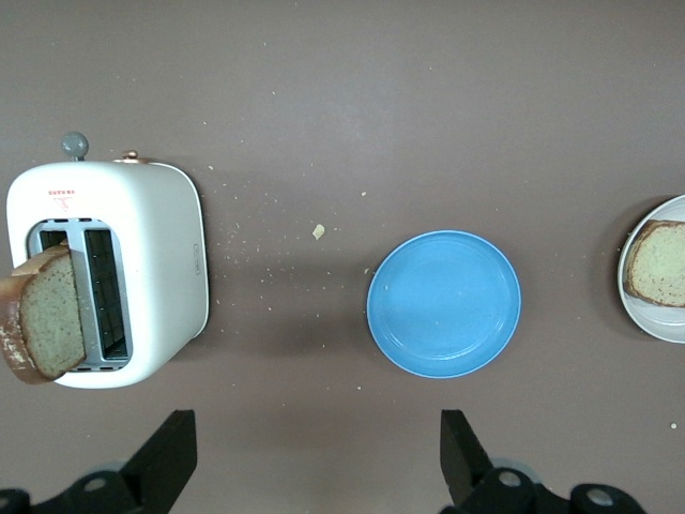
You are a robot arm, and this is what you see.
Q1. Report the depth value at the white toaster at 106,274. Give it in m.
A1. 0.414

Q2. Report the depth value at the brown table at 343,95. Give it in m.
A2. 0.509

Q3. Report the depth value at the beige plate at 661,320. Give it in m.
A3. 0.550

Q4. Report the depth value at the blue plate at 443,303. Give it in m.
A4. 0.553

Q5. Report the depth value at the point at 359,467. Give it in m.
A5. 0.606

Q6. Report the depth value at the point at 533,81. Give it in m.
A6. 0.505

